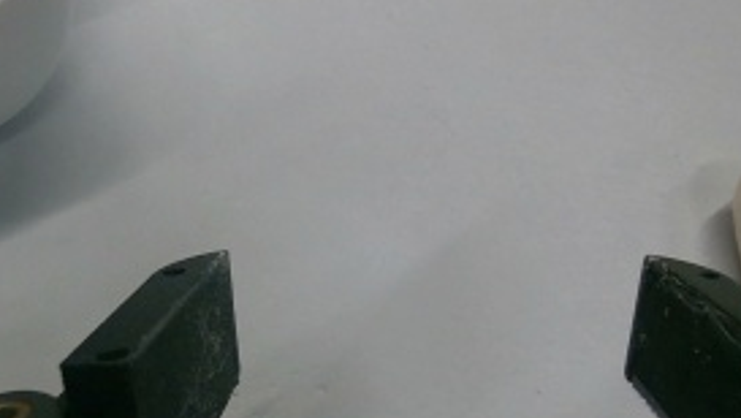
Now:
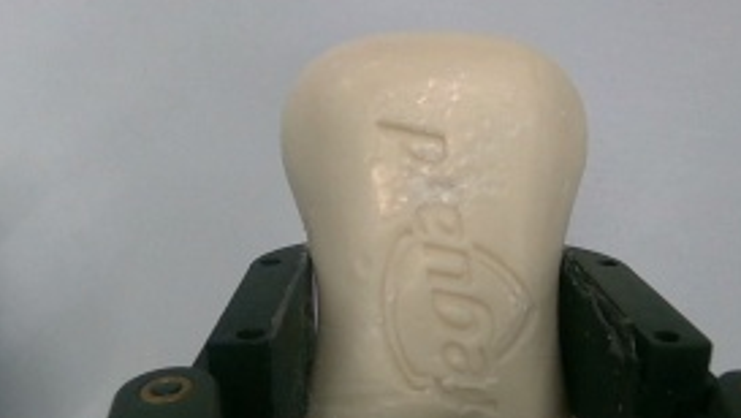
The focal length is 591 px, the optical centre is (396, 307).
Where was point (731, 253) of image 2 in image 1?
out of view
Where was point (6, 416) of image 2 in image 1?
[61, 152]
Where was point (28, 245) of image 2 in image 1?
[134, 24]
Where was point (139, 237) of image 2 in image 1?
[246, 47]
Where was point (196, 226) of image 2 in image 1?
[302, 54]
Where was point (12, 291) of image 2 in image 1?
[105, 53]
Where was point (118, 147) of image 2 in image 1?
out of view
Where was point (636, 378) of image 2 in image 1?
on the gripper
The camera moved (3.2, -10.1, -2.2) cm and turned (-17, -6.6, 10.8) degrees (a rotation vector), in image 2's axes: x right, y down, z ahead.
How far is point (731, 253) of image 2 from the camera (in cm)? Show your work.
In image 1: out of view, so can't triangulate
Estimated depth ≈ 18.7 cm
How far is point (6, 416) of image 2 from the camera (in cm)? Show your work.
In image 1: (61, 152)
Lens distortion: small
Corrected for the turn = (61, 152) rotated by (17, 6.6, -10.8) degrees = (74, 28)
Disparity in y = 28 - 416 = -388 px
Pixels from centre = 28 - 307 = -279 px
Depth = (focal length · move down - pixels from centre · move ahead) / disparity = (591 · (-10.1) - (-279) · (-2.2)) / (-388) = (-5969.1 - 613.8) / (-388) = -6582.9 / (-388) = 17.0 cm
